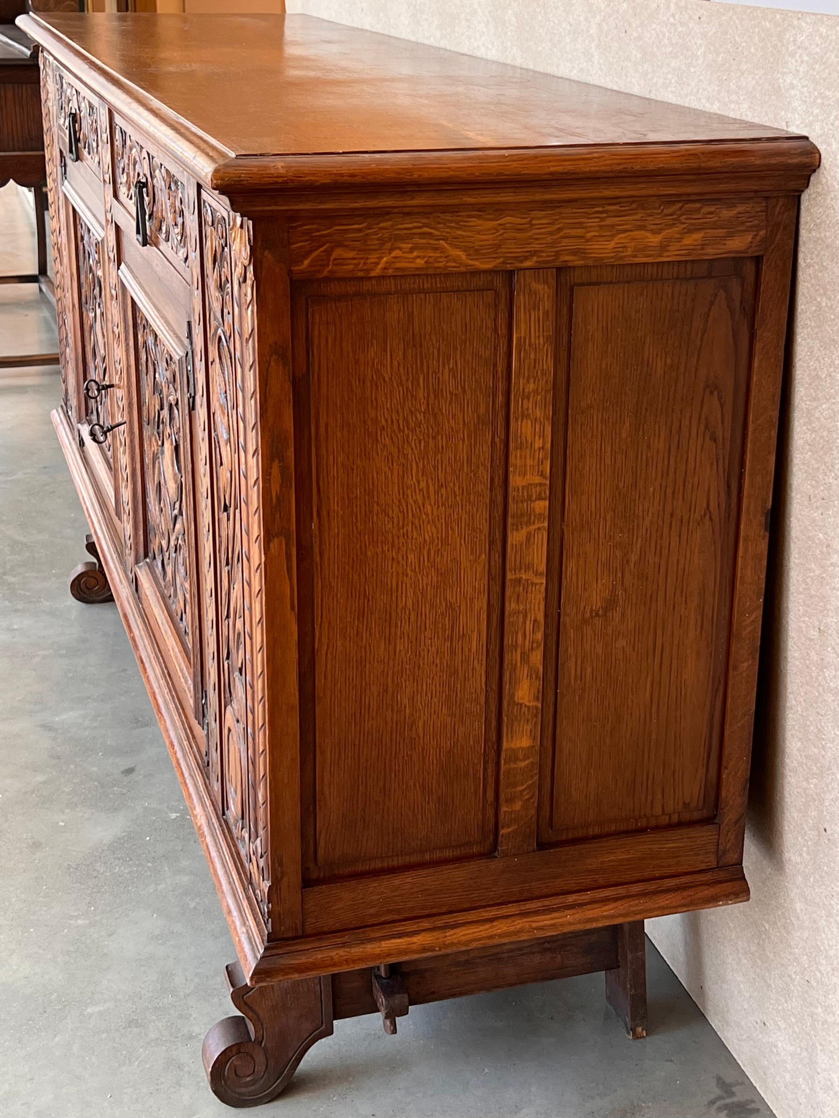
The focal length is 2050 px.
Q: Q: distance between the spot at pixel (754, 616) and the side panel of cabinet at (401, 563)? Use cm. Number only.
A: 37
Q: The carved door panel at (164, 468) and the side panel of cabinet at (401, 563): which one is nearer to the camera?
A: side panel of cabinet
Q: Figure out whether the polished wooden top at (361, 93) or the spot at pixel (121, 687) is nearer the camera.
A: polished wooden top at (361, 93)
Q: distance camera the scrolled carved foot at (265, 1036)
Use cm. Number only.
A: 222
Q: How far does the carved vertical pilaster at (240, 537) lie from the point of view of this shot? Use cm. Number only.
A: 199
Q: Give the depth of the spot at pixel (627, 634) relative to the camera. Use cm. Number only.
A: 207
